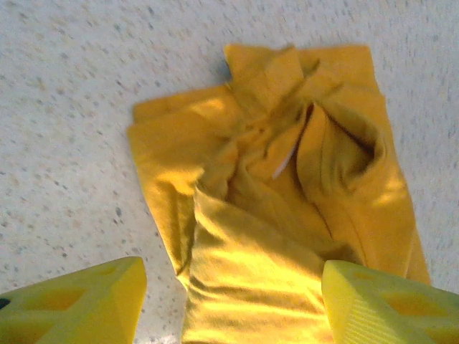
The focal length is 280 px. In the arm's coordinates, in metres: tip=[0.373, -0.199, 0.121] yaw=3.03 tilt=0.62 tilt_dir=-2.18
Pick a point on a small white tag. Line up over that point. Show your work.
Small white tag: at (285, 163)
Spot straight below the gripper: (198, 243)
Error right in the image ~ 0.061 m
Error up in the image ~ 0.046 m
Image right, in the arm's axes = (cos(yaw), sin(yaw)) = (cos(3.03), sin(3.03)) = (-0.994, 0.111)
Image up, in the arm's axes = (-sin(yaw), cos(yaw)) = (-0.111, -0.994)
Move = error right * image right + error up * image up = 0.061 * (-0.994, 0.111) + 0.046 * (-0.111, -0.994) = (-0.066, -0.039) m
Target = tip + move = (0.373, -0.199) + (-0.066, -0.039) = (0.307, -0.238) m
Length of the move = sqrt((-0.066)**2 + (-0.039)**2) = 0.077 m
Lined up before moving (within 0.02 m)? 0.077 >= 0.02, so no
